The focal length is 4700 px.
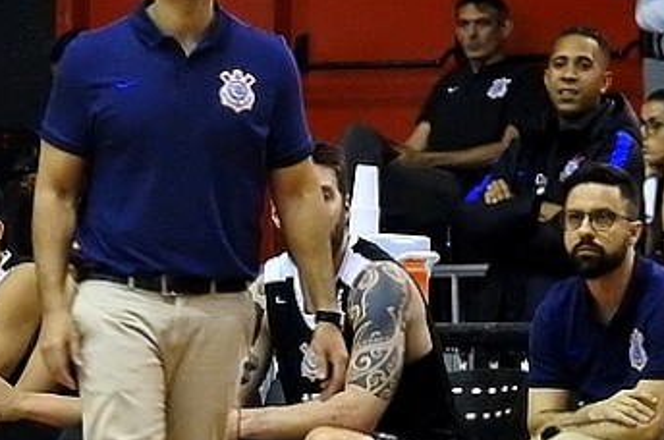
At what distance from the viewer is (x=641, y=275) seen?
49.9ft

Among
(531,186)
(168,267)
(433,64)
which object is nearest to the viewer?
(168,267)

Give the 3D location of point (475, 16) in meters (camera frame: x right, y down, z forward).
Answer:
(0.68, -0.96, 22.11)

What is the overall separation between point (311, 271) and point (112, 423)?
0.97 m

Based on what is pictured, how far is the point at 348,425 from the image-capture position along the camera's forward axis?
15.1 meters

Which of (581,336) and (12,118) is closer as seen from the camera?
(581,336)

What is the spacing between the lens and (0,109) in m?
25.2

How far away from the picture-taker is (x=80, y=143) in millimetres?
13660

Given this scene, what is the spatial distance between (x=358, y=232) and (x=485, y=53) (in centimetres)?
329

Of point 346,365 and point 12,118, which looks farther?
point 12,118

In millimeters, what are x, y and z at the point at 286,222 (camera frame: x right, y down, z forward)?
(-135, 9, 14035)

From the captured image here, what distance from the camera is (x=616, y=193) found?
50.7 feet

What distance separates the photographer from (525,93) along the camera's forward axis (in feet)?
71.2

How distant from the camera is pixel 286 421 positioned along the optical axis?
1529cm

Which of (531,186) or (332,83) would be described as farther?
(332,83)

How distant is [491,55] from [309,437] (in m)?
7.29

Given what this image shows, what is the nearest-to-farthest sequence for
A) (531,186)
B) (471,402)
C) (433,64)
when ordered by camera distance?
(471,402) → (531,186) → (433,64)

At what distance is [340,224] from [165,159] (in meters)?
2.24

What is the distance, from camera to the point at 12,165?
75.8ft

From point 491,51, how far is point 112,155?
8.65 m

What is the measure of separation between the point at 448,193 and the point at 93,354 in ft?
24.1

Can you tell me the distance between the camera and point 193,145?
13.5 meters

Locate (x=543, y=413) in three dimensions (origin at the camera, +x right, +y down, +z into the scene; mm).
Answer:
(687, 631, 15304)
